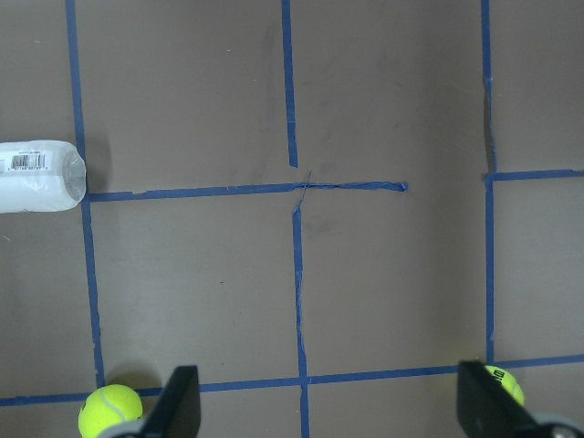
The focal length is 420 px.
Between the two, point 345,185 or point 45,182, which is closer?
point 45,182

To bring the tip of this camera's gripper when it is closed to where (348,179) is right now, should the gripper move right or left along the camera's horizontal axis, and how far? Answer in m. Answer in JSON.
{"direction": "right", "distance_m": 0.053}

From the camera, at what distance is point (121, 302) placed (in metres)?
0.502

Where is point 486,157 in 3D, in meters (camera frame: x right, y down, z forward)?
(0.234, -0.076, 0.513)

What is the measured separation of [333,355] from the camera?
0.523 m

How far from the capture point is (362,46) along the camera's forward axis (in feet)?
1.618

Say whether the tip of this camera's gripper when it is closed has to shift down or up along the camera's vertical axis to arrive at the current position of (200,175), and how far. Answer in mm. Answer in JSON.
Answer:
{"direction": "up", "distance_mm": 110}

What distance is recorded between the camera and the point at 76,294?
49.8 centimetres

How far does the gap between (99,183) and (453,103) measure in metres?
0.427

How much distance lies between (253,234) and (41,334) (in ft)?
0.909

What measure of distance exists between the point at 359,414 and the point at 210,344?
0.206m

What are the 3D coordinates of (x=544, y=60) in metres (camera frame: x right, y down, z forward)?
(0.302, -0.192, 0.507)

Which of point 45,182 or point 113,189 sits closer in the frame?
point 45,182

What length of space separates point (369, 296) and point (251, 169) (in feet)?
0.688

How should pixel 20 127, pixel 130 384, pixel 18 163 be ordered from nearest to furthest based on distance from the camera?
1. pixel 18 163
2. pixel 20 127
3. pixel 130 384

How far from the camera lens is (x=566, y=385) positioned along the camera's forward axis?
21.38 inches

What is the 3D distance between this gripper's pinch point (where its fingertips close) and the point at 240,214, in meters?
0.355

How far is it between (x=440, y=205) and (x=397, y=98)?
0.456 ft

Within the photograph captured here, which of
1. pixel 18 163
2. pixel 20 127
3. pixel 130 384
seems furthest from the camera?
pixel 130 384

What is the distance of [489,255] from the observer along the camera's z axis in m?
0.523

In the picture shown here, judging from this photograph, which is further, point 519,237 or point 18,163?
point 519,237

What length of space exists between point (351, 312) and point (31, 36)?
487mm

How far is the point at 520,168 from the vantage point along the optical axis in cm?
51.6

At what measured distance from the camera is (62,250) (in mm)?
493

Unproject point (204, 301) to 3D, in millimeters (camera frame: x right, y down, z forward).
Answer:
(-106, 97, 508)

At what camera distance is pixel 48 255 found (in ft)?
1.617

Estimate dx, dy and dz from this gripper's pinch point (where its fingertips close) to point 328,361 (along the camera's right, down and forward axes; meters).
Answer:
(0.031, 0.117, 0.362)
